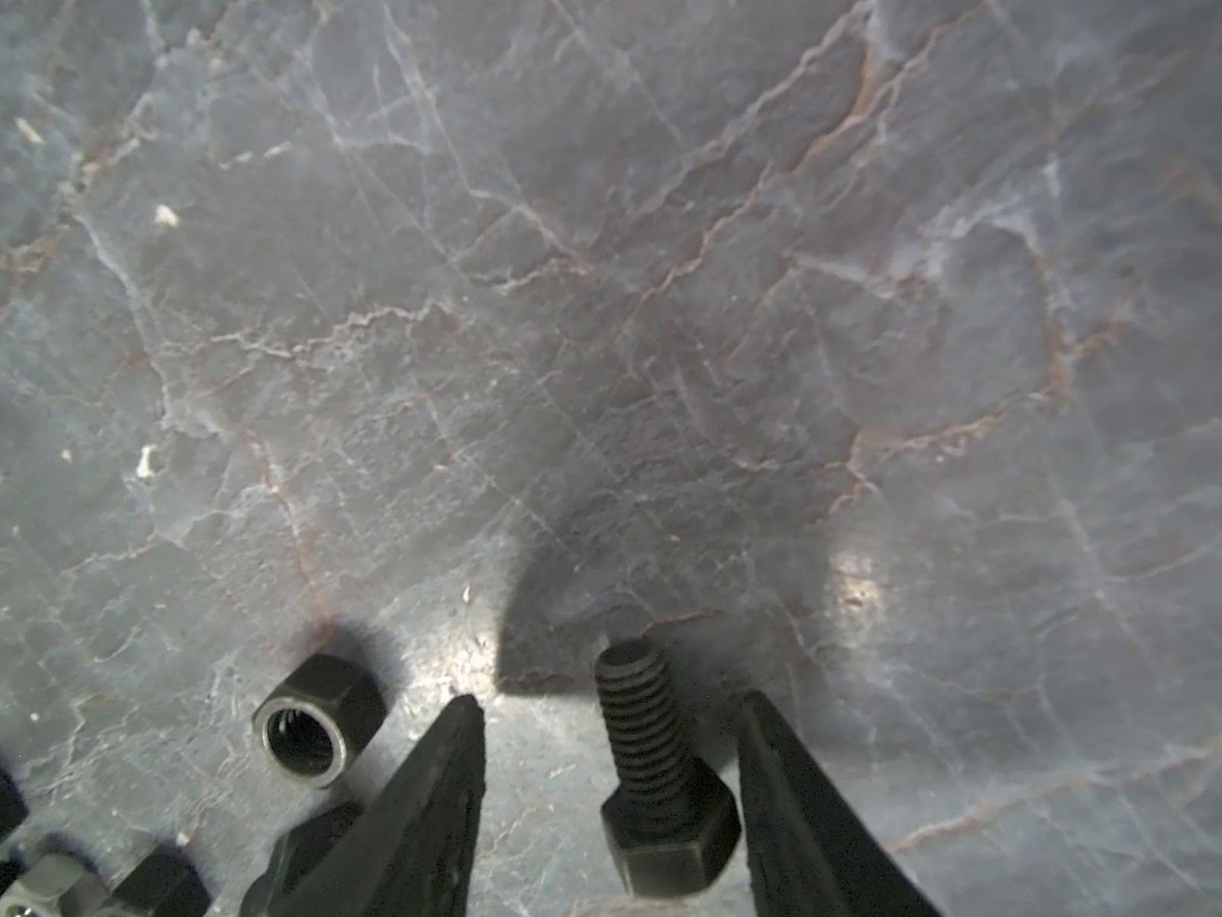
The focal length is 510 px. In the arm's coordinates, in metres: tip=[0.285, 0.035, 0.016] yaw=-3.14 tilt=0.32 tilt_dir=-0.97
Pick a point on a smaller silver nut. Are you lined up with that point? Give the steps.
Smaller silver nut: at (65, 883)
Spot straight below the gripper: (603, 732)
Error right in the image ≈ -0.143 m
Error up in the image ≈ -0.065 m
Image right, in the arm's axes = (cos(yaw), sin(yaw)) = (cos(-3.14), sin(-3.14)) = (-1.000, -0.002)
Image up, in the arm's axes = (-sin(yaw), cos(yaw)) = (0.002, -1.000)
Move = error right × image right + error up × image up = -0.143 × (-1.000, -0.002) + (-0.065) × (0.002, -1.000) = (0.143, 0.065) m
New position = tip + move = (0.285, 0.035) + (0.143, 0.065) = (0.428, 0.100) m
Length of the move = √(0.143² + 0.065²) = 0.157 m
Lined up (within 0.02 m)? 0.157 ≥ 0.02, so no
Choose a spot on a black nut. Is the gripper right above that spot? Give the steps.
Black nut: at (319, 717)
Spot straight below the gripper: (603, 732)
Error right in the image ≈ -0.055 m
Error up in the image ≈ 0.000 m
Image right, in the arm's axes = (cos(yaw), sin(yaw)) = (cos(-3.14), sin(-3.14)) = (-1.000, -0.002)
Image up, in the arm's axes = (-sin(yaw), cos(yaw)) = (0.002, -1.000)
Move = error right × image right + error up × image up = -0.055 × (-1.000, -0.002) + 0.000 × (0.002, -1.000) = (0.055, 0.000) m
New position = tip + move = (0.285, 0.035) + (0.055, 0.000) = (0.340, 0.035) m
Length of the move = √(0.055² + 0.000²) = 0.055 m
Lined up (within 0.02 m)? 0.055 ≥ 0.02, so no
